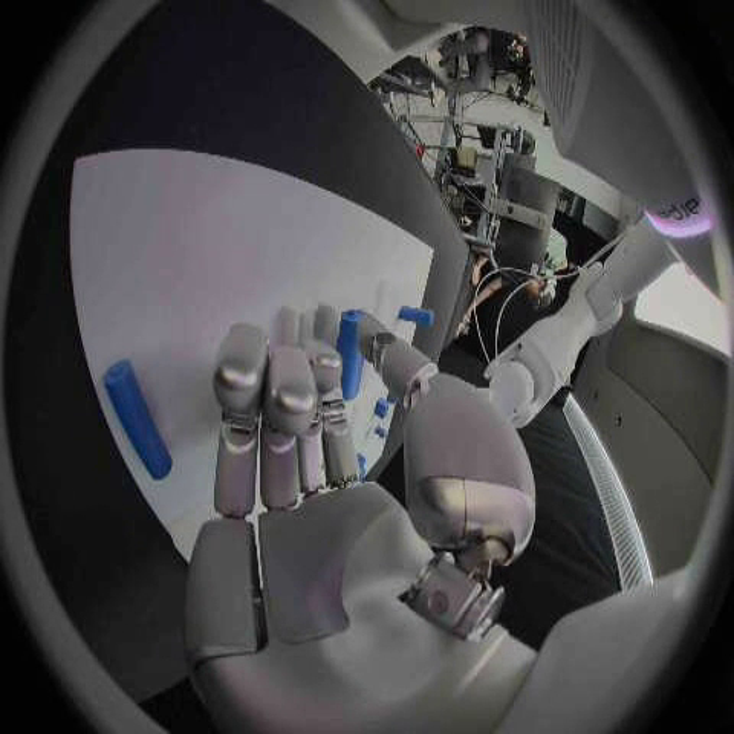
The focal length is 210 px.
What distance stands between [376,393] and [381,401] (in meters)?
0.012

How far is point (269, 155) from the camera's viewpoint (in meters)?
0.083

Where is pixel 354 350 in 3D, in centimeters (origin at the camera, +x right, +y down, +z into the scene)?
(-0.7, -0.9, 15.8)

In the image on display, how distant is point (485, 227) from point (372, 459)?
1151 millimetres

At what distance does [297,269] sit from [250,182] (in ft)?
0.177

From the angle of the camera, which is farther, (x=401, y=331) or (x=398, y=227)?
(x=401, y=331)

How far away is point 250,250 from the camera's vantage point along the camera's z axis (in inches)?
3.76

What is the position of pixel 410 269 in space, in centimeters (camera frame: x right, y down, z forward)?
(6.4, -10.4, 26.4)

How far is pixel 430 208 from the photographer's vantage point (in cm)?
26.2

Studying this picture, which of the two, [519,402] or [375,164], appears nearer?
[375,164]

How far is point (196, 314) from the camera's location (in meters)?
0.082

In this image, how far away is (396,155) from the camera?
164 mm

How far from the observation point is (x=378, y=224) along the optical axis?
178mm

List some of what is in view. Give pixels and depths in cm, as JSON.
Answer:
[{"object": "blue cylinder", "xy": [349, 349], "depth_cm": 15.7}]

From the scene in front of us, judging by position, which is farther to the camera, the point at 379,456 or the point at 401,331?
the point at 379,456

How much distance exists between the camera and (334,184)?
125 mm

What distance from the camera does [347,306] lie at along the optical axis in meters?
0.181

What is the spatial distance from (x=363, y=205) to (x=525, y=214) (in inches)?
48.35
